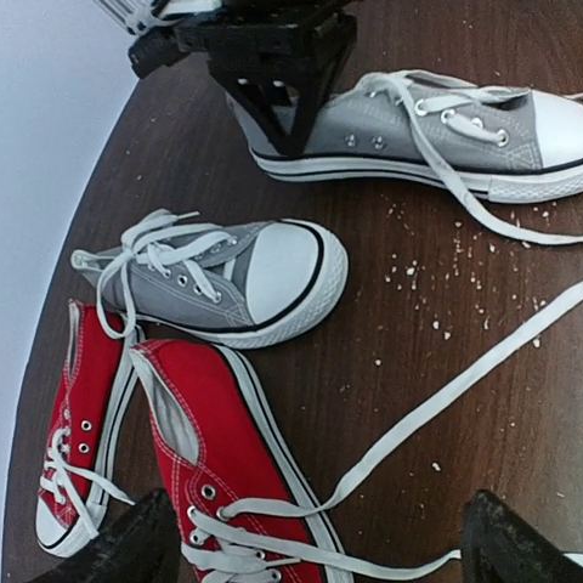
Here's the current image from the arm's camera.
1. If you ran np.fliplr on the photo, which side would the red sneaker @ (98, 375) appear on, right or left?
right
2. After rotating the frame by 180°, which direction from the red sneaker, left or right, would you look to find the grey shoe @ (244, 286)?
left
3. Counting everything to the gripper's left as seen by the camera, is the grey shoe one of the things counted?
yes
